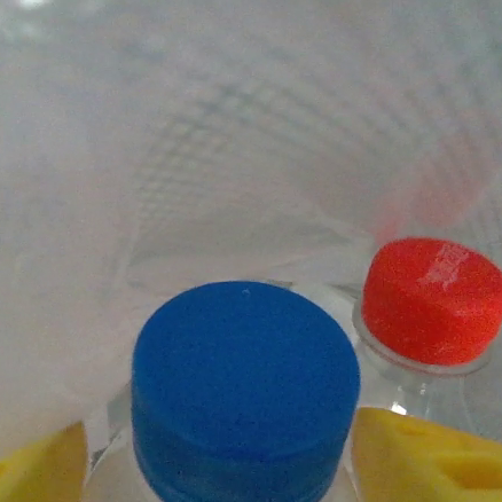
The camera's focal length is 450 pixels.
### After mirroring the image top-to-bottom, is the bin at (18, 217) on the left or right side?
left

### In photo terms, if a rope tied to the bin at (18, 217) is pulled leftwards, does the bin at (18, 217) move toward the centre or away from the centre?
away from the centre

